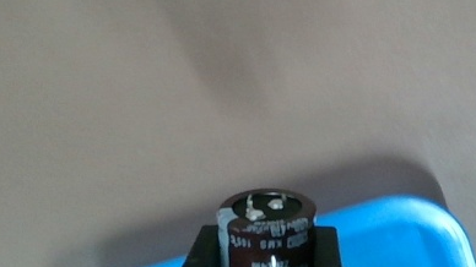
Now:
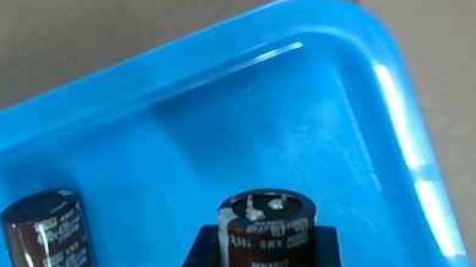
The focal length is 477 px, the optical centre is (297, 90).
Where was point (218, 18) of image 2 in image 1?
[334, 189]
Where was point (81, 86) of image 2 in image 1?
hidden
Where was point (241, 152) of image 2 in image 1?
out of view
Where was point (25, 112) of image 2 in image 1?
hidden
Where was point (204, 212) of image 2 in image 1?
out of view
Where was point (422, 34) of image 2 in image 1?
out of view
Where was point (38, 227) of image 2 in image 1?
out of view
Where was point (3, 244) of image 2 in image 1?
out of view
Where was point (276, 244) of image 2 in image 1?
moved
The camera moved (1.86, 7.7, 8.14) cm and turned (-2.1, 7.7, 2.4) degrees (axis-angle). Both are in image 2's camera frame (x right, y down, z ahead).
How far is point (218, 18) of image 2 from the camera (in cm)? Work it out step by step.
In image 1: (334, 189)
Lens distortion: small
With the camera's turn undone = (334, 189) rotated by (2.1, -7.7, -2.4) degrees = (273, 170)
Parallax in y = 170 - 18 = 152 px
Pixels from centre = 170 - 90 = 80 px
Depth = (focal length * move down - pixels from centre * move ahead) / parallax = (477 * 7.7 - 80 * 8.14) / 152 = (3672.9 - 651.2) / 152 = 3021.7 / 152 = 19.9 cm
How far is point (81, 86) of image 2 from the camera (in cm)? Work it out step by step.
In image 1: hidden, so can't triangulate
Depth ~ 16.8 cm
